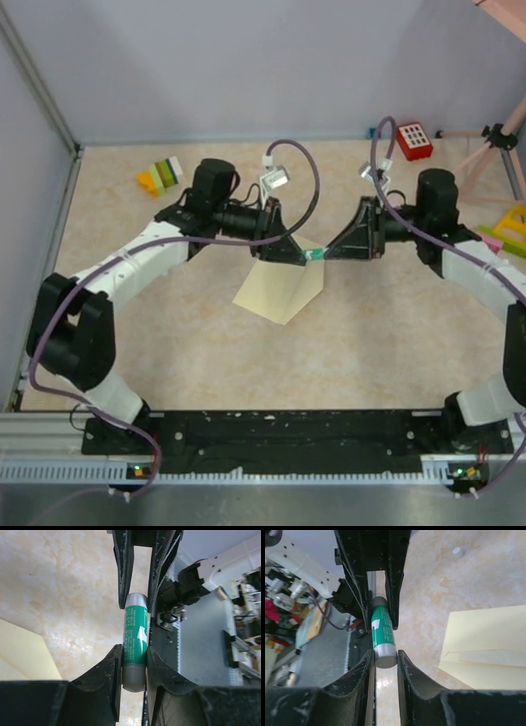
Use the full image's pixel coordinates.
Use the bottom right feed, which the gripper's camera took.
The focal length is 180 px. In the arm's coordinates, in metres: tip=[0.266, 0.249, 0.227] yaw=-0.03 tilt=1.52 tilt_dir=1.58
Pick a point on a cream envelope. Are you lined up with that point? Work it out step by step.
Cream envelope: at (504, 632)
Spot straight below the gripper: (387, 653)
Gap right in the image ~ 0.086 m
Gap up in the image ~ 0.101 m
Image right, in the arm's axes = (cos(yaw), sin(yaw)) = (cos(-0.03), sin(-0.03)) = (1.000, -0.030)
Image up, in the arm's axes = (-sin(yaw), cos(yaw)) = (0.030, 1.000)
Move = gap right * image right + gap up * image up = 0.086 * (1.000, -0.030) + 0.101 * (0.030, 1.000) = (0.089, 0.098) m
Goal = tip + move = (0.266, 0.249) + (0.089, 0.098) = (0.355, 0.347) m
Length of the move = sqrt(0.089**2 + 0.098**2) = 0.132 m
Lined up (within 0.02 m)? 0.132 >= 0.02, so no
